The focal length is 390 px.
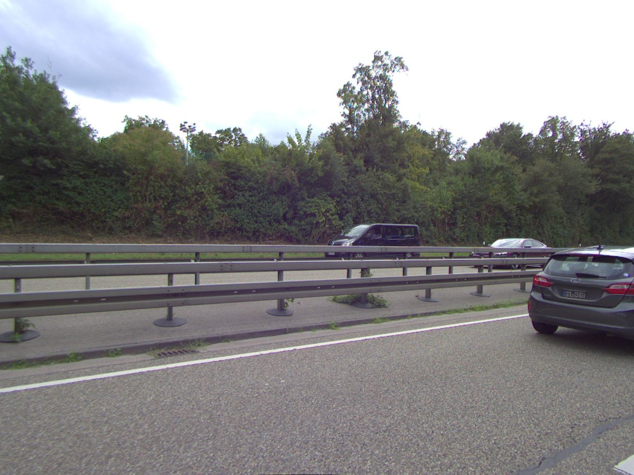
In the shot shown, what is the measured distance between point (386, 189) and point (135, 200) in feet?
61.6

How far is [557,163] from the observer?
5101cm

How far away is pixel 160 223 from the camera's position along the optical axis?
22.2 metres

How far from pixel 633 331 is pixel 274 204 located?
22281 millimetres

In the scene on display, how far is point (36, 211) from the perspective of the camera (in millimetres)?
19835

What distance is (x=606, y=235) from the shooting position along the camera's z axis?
2252 inches

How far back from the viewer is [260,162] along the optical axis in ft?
88.2

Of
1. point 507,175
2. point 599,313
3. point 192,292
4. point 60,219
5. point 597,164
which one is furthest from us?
point 597,164

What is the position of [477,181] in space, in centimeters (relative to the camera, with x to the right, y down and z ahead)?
(1535, -521, 3794)

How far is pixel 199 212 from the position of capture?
24368 millimetres

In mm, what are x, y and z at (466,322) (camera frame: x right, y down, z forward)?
(2725, 1485, 7200)

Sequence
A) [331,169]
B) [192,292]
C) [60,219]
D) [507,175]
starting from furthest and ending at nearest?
1. [507,175]
2. [331,169]
3. [60,219]
4. [192,292]

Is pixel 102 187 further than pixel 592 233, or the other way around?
pixel 592 233

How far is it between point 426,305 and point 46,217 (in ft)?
67.4

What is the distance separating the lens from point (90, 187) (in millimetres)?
20346

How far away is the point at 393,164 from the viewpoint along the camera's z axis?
33.3m

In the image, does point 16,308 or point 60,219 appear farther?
point 60,219

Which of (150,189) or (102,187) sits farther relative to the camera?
(150,189)

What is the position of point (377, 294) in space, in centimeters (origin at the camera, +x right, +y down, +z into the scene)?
(131, 120, 849)

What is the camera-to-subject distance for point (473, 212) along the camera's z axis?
4164 cm

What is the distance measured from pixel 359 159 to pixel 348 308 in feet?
81.1

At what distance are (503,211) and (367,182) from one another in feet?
60.6

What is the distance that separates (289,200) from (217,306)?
67.3 ft
